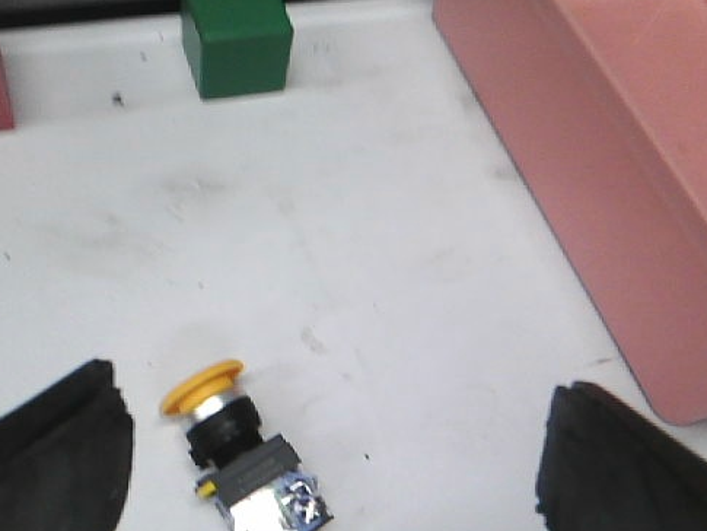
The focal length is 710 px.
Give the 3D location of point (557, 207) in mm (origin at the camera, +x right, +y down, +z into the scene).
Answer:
(107, -30, 377)

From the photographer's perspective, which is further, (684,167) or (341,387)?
(684,167)

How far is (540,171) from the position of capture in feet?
1.255

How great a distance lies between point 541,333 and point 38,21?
1.051 ft

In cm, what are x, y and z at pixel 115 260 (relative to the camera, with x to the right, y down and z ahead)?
(-11.1, -0.2, 33.6)

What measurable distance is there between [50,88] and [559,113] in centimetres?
26.3

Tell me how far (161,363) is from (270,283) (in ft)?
0.209

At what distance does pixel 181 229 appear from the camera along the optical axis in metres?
0.351

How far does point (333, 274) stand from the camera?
355 mm

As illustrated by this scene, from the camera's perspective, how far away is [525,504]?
318 millimetres

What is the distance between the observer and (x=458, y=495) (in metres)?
0.314

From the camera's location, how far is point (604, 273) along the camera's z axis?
0.355 meters

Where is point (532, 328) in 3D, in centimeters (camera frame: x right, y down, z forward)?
(9.0, 3.2, 35.9)

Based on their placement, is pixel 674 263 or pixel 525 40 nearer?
pixel 674 263

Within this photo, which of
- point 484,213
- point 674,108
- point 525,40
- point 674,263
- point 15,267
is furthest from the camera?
point 674,108

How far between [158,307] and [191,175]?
7.6 cm

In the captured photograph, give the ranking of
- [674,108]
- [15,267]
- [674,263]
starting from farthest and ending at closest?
[674,108], [15,267], [674,263]

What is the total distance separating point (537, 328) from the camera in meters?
0.360

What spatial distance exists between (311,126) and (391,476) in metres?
0.194

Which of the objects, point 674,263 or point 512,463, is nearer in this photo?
point 674,263

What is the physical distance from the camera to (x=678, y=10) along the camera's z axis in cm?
51.7

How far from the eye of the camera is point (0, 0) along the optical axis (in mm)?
377

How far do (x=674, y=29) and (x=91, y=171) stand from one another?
15.84 inches
